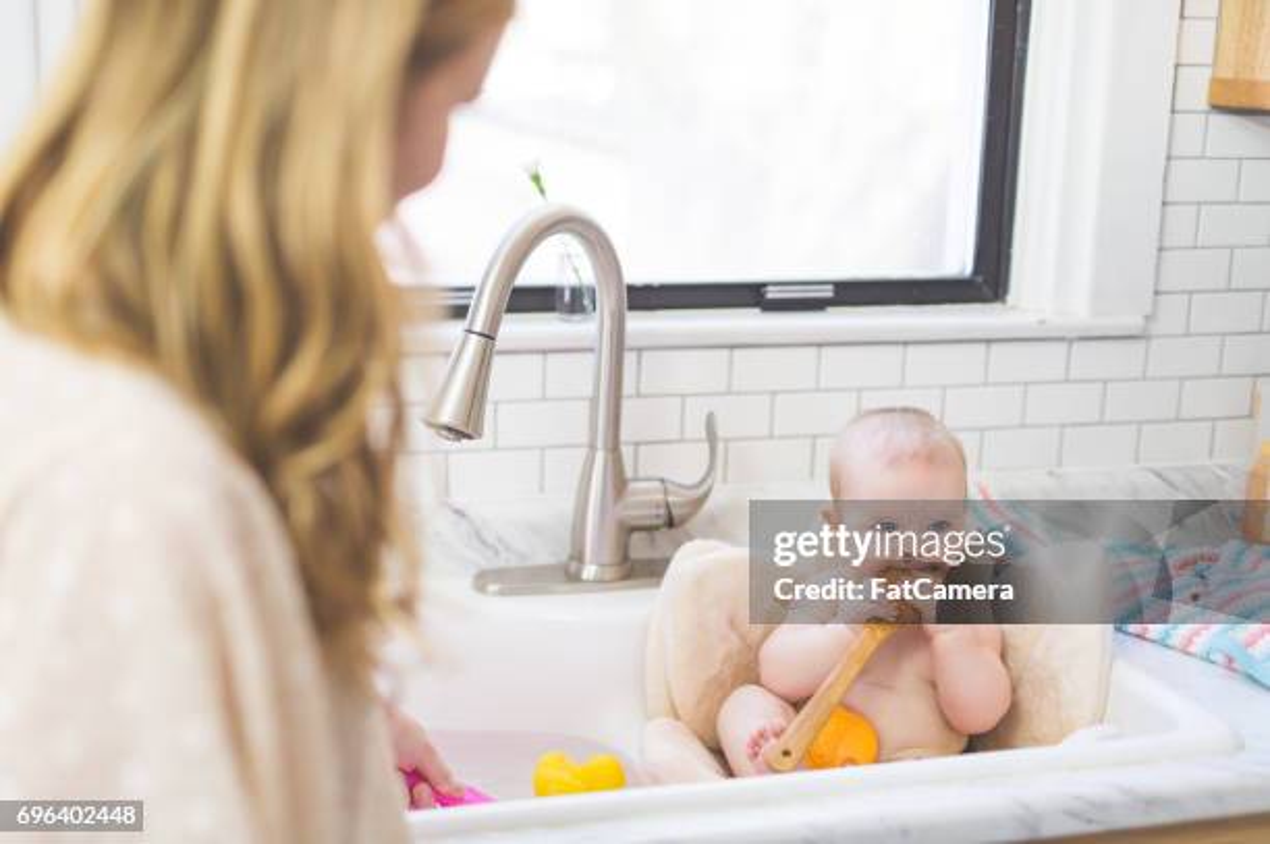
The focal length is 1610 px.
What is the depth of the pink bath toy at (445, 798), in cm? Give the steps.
Opposite edges: (401, 772), (493, 799)
Real span ~ 8.4 cm
Span in the image = sqrt((493 - 401)**2 + (799 - 772)**2) = 96 px
Distance = focal length * real span / span in the image = 1610 * 8.4 / 96 = 140.9 cm
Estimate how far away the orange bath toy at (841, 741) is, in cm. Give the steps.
Opposite edges: (805, 754), (879, 754)
Real span ~ 7.7 cm
Span in the image = 879 - 805 = 74 px
Distance = focal length * real span / span in the image = 1610 * 7.7 / 74 = 167.5 cm
